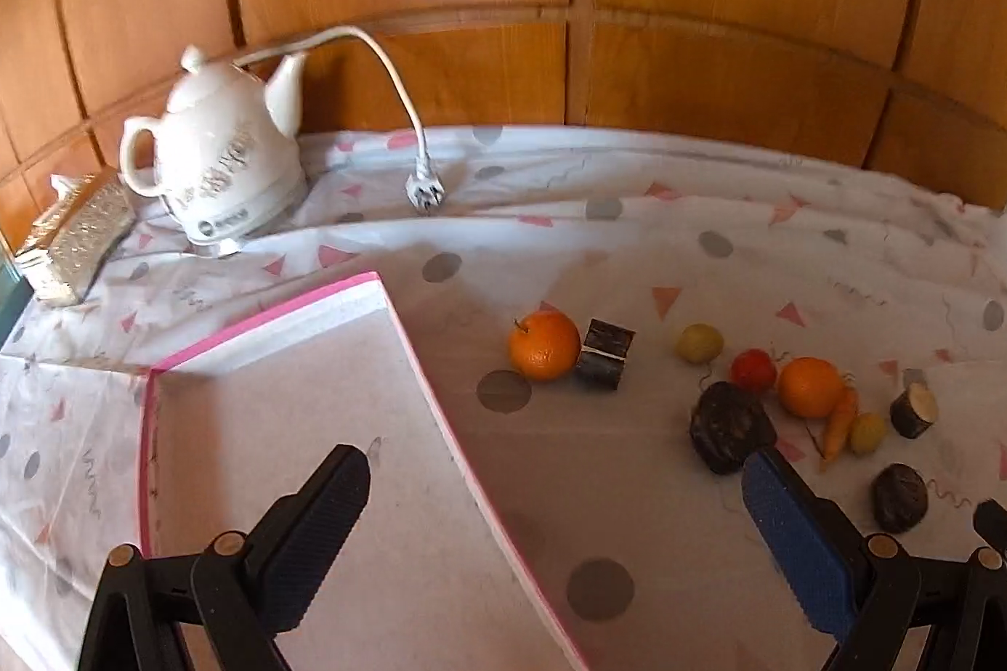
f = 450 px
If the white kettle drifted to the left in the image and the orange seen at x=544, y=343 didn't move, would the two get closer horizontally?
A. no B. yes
A.
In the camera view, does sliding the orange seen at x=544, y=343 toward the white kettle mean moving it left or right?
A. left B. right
A.
